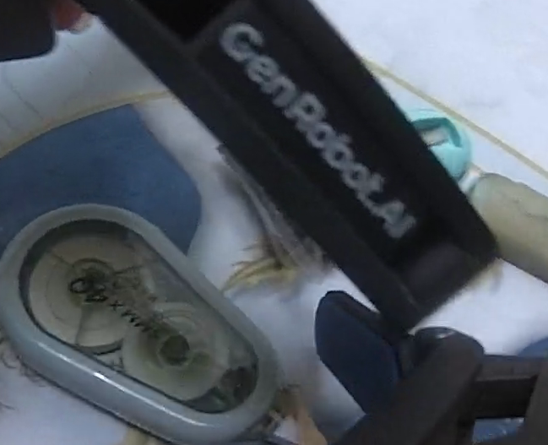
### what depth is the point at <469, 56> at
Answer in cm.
About 27.4cm from the camera.

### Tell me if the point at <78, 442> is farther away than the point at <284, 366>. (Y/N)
N

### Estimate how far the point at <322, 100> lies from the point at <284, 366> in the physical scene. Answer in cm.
Around 11.7cm.

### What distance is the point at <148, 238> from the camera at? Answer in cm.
It's 17.3cm away.

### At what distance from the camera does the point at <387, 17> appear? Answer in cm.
Its depth is about 27.7cm.

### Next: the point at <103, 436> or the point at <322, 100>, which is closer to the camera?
The point at <322, 100> is the nearer one.

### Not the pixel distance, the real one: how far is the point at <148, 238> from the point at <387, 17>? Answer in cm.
The distance is about 16.9cm.

